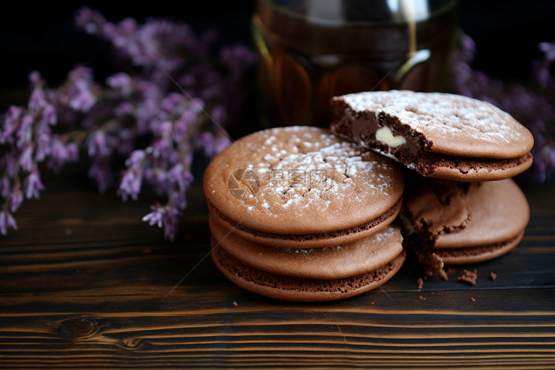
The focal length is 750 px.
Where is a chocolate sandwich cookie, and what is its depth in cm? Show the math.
Pixel: (436, 133)
Edge pixels: (333, 110), (531, 154)
Size in pixels = √((531 - 333)² + (154 - 110)²) = 203 px
Actual size ≈ 7.3 cm
Distance = focal length × actual size / size in pixels = 750 × 7.3 / 203 = 27.0 cm
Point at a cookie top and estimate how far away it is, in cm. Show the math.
Pixel: (448, 123)
Edge pixels: (334, 98), (532, 144)
Size in pixels = √((532 - 334)² + (144 - 98)²) = 203 px
Actual size ≈ 7.3 cm
Distance = focal length × actual size / size in pixels = 750 × 7.3 / 203 = 27.0 cm
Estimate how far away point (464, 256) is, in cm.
28.2
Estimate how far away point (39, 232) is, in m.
0.312
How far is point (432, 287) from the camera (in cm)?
27.6
